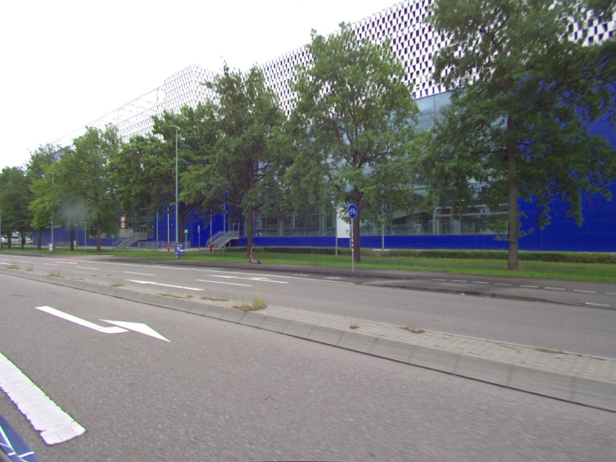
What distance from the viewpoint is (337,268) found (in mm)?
19853

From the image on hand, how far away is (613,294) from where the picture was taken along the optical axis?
412 inches

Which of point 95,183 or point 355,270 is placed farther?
point 95,183

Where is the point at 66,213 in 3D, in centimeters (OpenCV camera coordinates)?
(-2974, -215, 4657)

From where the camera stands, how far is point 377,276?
15809mm

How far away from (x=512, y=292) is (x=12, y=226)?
271ft

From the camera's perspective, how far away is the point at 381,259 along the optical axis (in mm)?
29062

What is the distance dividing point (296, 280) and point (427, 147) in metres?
10.9

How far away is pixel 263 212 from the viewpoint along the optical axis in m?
30.5

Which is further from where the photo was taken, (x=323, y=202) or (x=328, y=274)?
(x=323, y=202)

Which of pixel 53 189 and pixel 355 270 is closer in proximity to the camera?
pixel 355 270

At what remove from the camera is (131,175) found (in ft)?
112

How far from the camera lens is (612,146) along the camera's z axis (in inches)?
592

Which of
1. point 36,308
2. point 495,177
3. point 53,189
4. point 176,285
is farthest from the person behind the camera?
point 53,189

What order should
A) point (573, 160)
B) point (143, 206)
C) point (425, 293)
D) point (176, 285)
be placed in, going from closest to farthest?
point (425, 293), point (176, 285), point (573, 160), point (143, 206)

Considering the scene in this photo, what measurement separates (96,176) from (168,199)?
54.7ft

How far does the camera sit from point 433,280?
45.8ft

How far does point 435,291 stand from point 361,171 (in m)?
9.62

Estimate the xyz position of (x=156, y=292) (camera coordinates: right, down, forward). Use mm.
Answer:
(-4329, 1690, 10857)

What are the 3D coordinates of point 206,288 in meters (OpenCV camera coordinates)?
(-3.12, 1.72, 11.81)

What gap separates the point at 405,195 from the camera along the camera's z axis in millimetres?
25691

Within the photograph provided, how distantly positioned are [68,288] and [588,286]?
51.1 ft

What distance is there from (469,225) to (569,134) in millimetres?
48131
